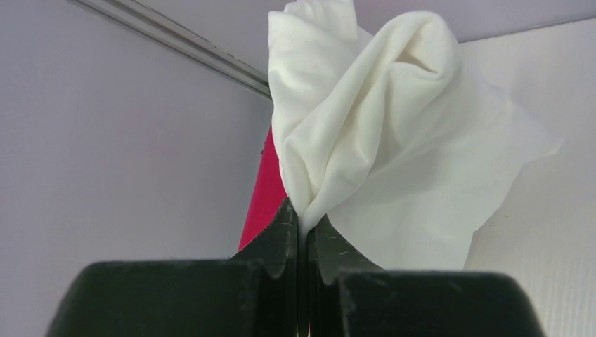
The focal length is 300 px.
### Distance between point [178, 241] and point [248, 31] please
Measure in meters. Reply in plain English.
roughly 0.348 m

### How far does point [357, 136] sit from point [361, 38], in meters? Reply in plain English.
Roughly 0.047 m.

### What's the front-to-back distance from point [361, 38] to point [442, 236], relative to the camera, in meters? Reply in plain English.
Point [442, 236] is 0.063 m farther back.

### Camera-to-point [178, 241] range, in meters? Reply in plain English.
Roughly 0.496 m.

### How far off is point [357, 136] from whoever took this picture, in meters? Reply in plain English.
I'd say 0.130 m.

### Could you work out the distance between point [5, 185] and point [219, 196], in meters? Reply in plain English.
Straight line: 0.285 m.

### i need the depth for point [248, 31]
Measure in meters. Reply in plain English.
I'd say 0.444 m.

